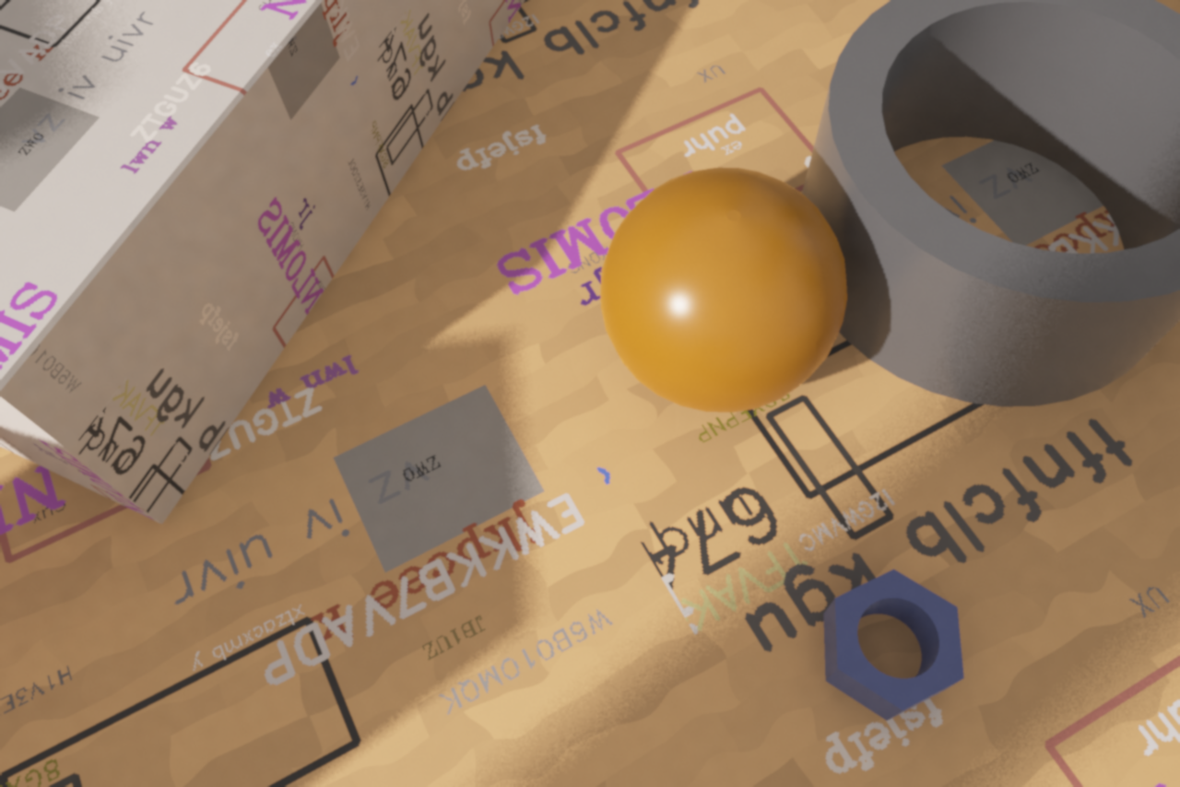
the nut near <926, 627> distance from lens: 20.6 cm.
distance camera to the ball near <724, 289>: 19.6 cm.
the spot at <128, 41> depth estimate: 20.9 cm.
